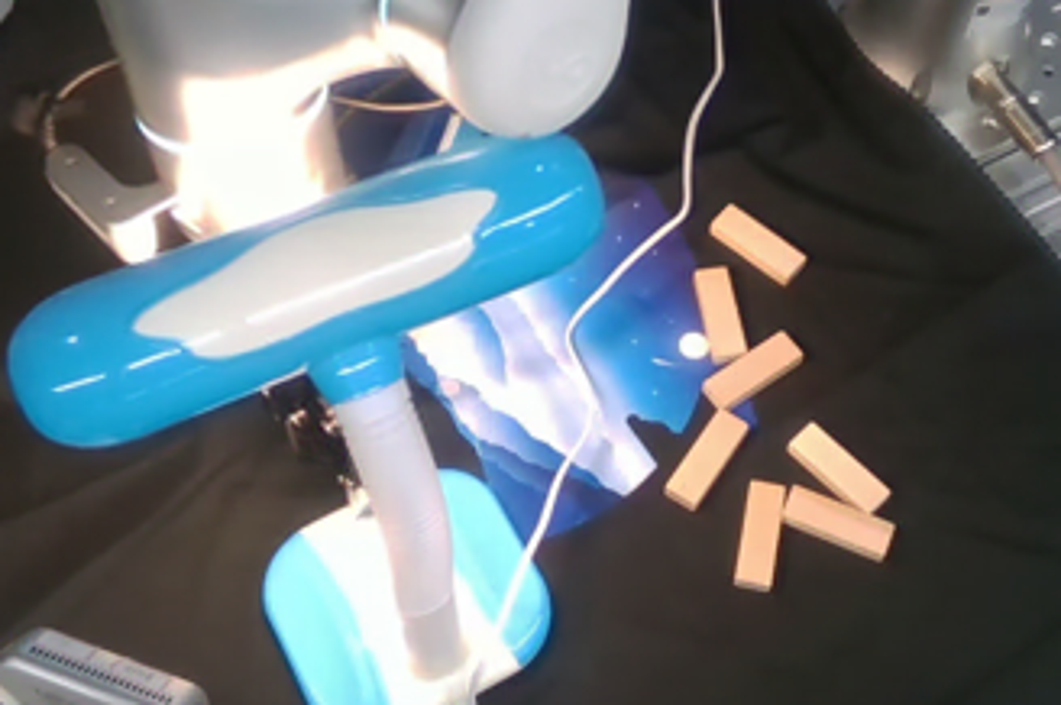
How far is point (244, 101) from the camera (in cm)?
73.8
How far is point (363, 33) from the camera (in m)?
0.737
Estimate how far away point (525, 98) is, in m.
0.700
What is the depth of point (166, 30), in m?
0.703
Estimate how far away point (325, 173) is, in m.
0.805
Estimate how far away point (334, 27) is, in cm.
73.3
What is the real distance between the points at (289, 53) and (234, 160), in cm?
6.6
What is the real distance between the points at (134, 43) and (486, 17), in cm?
17.7
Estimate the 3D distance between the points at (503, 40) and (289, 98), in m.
0.138
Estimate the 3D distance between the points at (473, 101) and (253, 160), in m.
0.137
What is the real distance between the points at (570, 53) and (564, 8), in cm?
2.5
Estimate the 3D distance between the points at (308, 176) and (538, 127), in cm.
14.5
